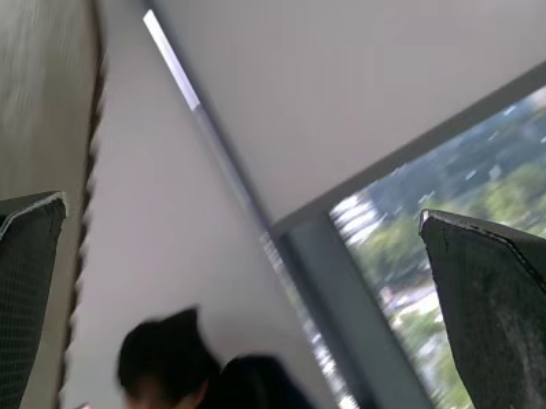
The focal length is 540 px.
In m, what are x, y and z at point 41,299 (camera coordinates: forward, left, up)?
(0.091, 0.041, -0.017)

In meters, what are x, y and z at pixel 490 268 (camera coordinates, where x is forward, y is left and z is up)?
(0.087, -0.033, -0.010)

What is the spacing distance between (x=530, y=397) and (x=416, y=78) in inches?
35.57

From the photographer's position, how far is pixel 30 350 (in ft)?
0.281

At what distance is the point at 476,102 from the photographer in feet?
2.912

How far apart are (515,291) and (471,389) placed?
0.068ft

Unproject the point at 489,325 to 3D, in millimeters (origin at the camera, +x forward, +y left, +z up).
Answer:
(87, -33, -19)

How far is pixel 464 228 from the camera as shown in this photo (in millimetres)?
96

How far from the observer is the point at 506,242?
0.275 ft

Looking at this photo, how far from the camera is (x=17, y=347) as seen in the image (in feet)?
0.259

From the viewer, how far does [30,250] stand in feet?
0.277

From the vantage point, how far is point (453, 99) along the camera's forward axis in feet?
2.969

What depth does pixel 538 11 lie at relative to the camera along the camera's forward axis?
815 millimetres

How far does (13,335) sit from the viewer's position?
7.7 centimetres
